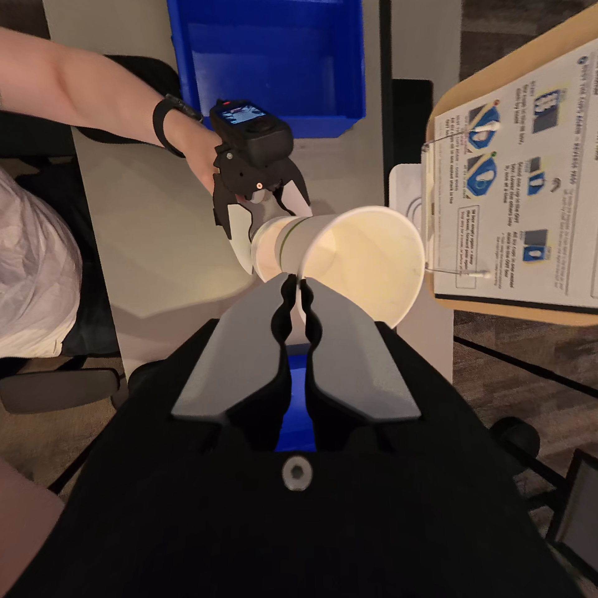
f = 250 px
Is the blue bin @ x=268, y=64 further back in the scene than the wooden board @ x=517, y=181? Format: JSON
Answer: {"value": true}
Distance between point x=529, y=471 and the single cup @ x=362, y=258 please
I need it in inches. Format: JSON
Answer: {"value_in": 101.3}
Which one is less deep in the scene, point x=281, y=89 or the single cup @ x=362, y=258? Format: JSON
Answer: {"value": "single cup @ x=362, y=258"}
